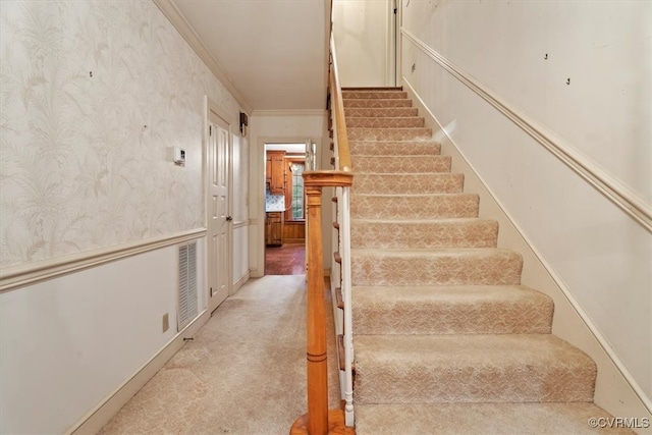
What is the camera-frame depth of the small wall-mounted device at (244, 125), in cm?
410.2
